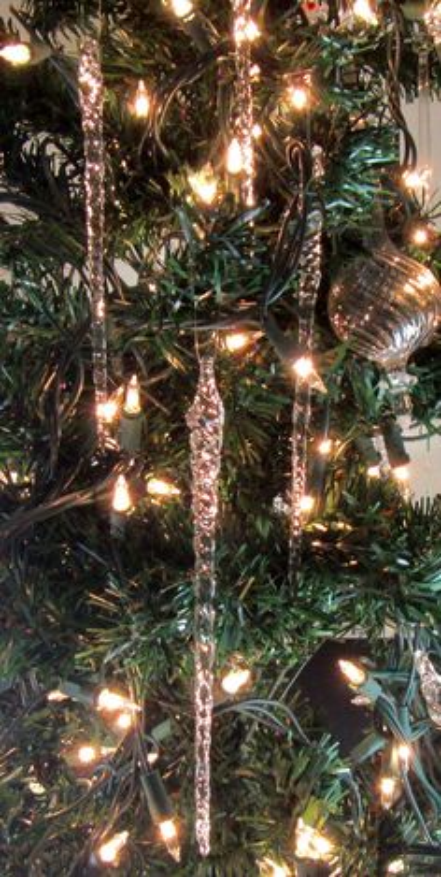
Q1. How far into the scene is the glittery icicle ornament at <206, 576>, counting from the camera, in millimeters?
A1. 512

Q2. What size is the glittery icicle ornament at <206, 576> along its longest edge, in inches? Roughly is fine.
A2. 7

